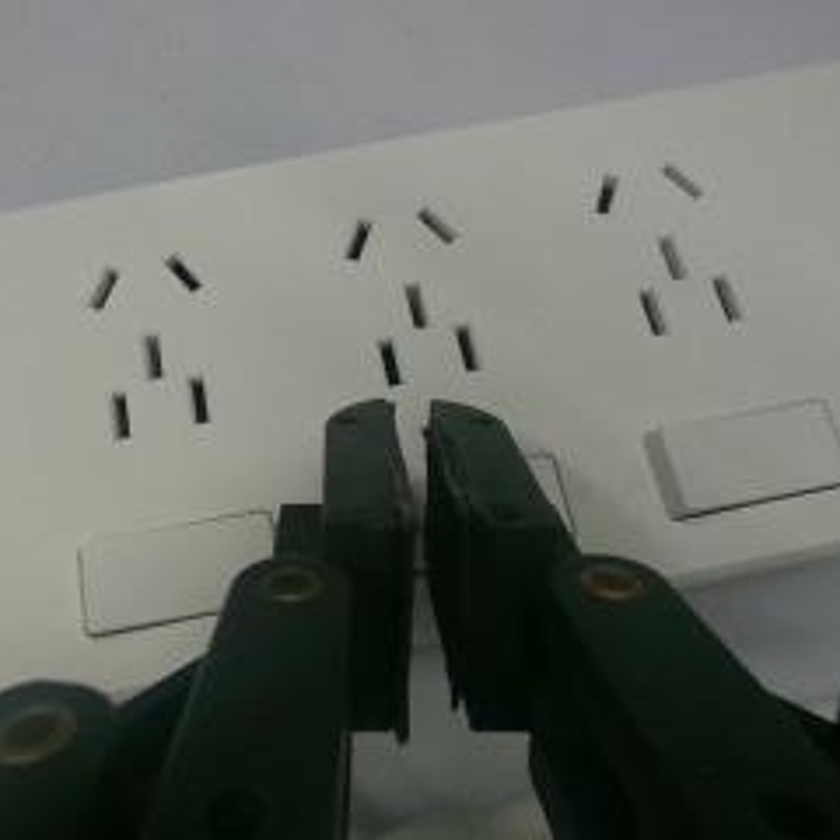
Report the longest visible dimension of the switch near column 757, row 456. Give it in cm.
2.9 centimeters, roughly.

At what distance from the camera does the white power strip near column 736, row 278 appear (cm)?
Looks like 12.5 centimeters.

How wide is the switch near column 757, row 456 where the fingers would close on it (cm)?
Looks like 1.3 centimeters.

What's the camera's distance to the switch near column 757, row 456 (cm)?
Depth: 11.5 centimeters.

